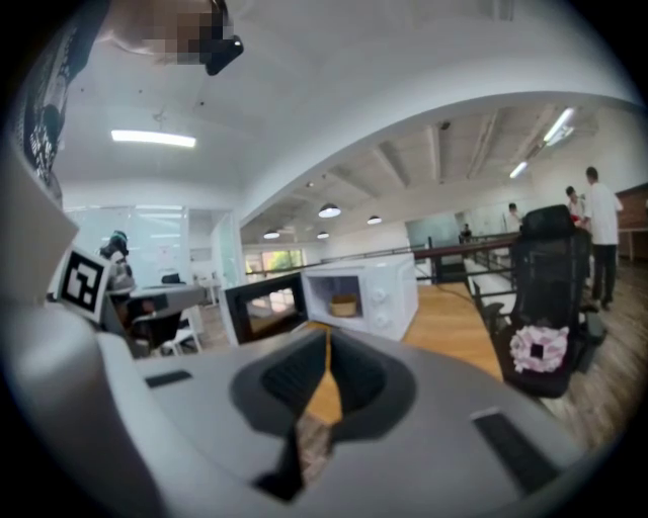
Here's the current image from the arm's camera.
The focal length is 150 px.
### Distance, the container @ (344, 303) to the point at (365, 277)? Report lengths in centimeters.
20.9cm

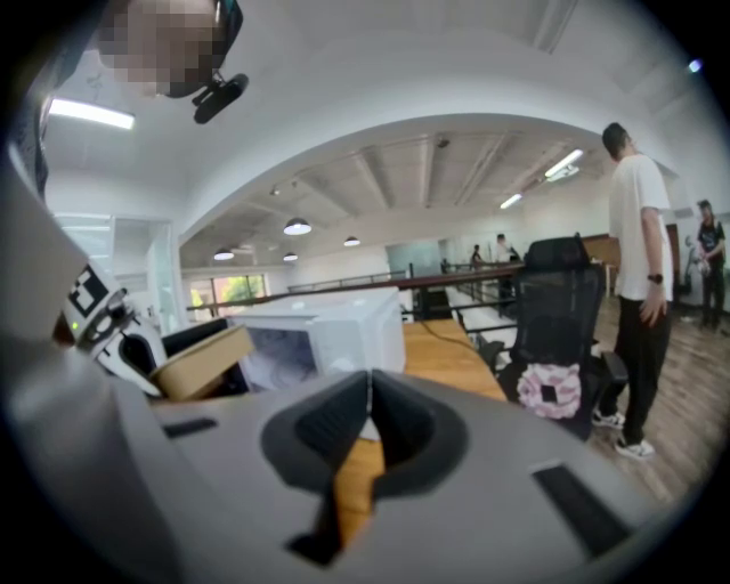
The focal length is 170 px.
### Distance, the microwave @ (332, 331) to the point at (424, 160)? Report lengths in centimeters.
446.0cm

